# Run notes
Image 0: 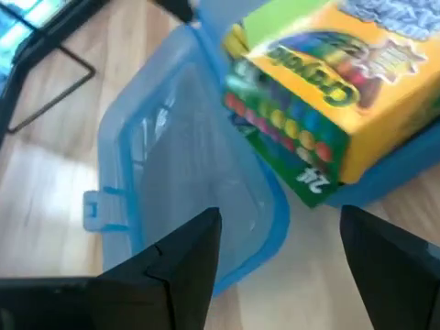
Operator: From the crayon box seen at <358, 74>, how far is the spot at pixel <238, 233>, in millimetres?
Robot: 110
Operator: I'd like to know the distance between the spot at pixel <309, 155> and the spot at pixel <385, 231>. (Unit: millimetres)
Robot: 39
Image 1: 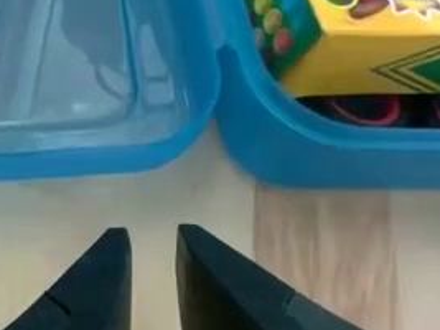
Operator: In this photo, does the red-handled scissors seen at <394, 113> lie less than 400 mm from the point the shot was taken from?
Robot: yes
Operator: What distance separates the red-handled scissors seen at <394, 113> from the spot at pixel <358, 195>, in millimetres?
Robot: 29
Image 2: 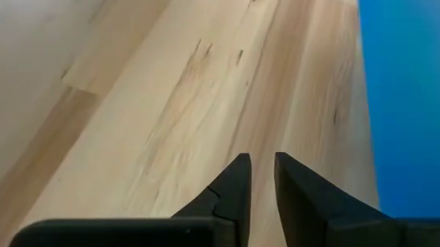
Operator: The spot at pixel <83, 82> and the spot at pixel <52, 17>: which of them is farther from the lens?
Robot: spot at pixel <52, 17>
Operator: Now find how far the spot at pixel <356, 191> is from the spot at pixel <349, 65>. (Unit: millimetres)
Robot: 106
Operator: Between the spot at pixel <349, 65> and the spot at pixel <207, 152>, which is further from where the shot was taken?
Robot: spot at pixel <349, 65>
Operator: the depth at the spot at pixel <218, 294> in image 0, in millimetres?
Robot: 163
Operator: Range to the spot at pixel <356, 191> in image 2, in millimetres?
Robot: 163
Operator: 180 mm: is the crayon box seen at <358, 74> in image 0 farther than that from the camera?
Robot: no
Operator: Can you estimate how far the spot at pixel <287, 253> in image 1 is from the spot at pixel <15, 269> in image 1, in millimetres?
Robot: 79
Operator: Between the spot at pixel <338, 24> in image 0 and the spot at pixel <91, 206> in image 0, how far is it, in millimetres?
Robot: 214
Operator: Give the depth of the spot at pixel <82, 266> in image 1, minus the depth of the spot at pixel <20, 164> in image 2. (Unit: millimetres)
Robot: -83
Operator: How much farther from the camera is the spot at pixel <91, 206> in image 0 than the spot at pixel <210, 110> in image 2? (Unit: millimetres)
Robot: 52
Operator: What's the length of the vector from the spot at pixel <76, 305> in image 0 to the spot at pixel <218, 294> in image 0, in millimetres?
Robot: 137
